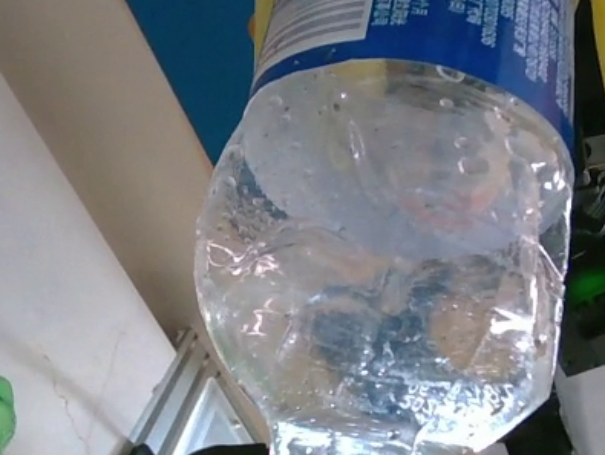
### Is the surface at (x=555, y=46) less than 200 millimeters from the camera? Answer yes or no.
yes

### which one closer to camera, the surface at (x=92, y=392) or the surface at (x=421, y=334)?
the surface at (x=421, y=334)

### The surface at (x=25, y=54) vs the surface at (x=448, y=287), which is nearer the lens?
the surface at (x=448, y=287)

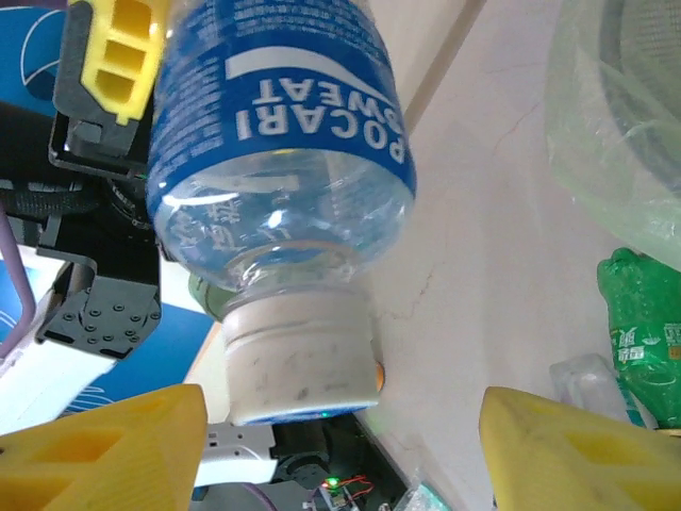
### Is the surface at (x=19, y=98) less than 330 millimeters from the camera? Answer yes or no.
no

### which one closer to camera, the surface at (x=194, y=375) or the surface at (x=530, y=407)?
the surface at (x=530, y=407)

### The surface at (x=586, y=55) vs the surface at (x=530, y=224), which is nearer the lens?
the surface at (x=586, y=55)

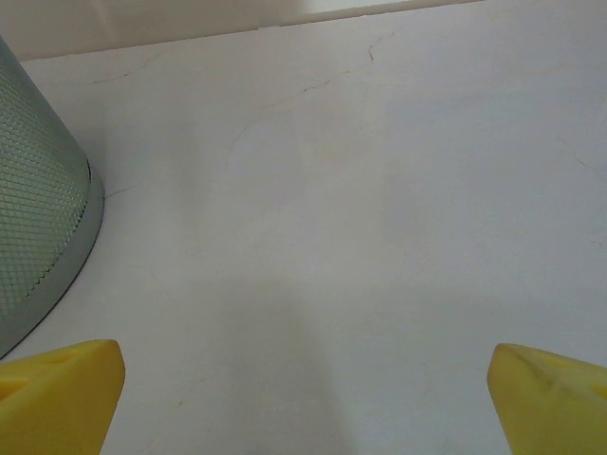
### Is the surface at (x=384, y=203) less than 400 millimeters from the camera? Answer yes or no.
yes

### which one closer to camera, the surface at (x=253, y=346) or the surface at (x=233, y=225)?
the surface at (x=253, y=346)

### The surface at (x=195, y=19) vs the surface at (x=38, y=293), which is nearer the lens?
the surface at (x=38, y=293)

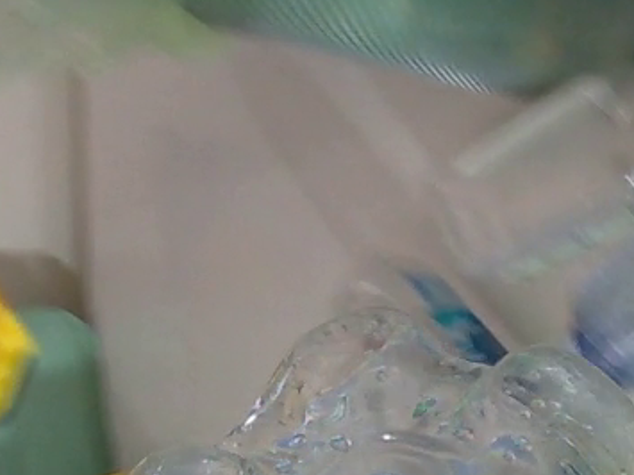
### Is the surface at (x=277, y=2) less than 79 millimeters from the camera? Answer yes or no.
no

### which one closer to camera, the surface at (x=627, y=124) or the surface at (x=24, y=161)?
the surface at (x=627, y=124)

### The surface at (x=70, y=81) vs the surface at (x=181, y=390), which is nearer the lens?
the surface at (x=181, y=390)

